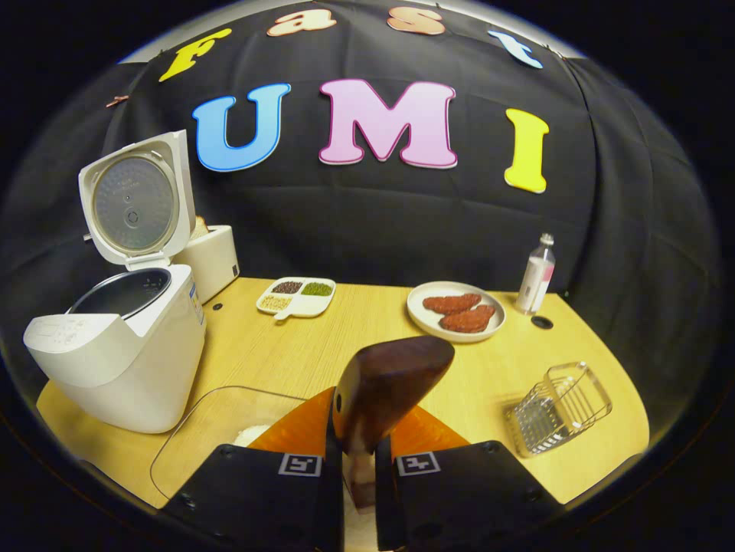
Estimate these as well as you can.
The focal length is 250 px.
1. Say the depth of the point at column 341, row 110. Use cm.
49.3 centimeters
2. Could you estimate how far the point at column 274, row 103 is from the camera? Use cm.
46.7 centimeters
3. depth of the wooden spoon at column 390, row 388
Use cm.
6.2 centimeters
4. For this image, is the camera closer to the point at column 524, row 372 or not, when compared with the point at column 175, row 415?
no
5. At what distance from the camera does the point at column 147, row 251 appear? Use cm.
30.0 centimeters
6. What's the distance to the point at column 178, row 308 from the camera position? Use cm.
25.0 centimeters
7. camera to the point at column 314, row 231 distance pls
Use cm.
64.3 centimeters
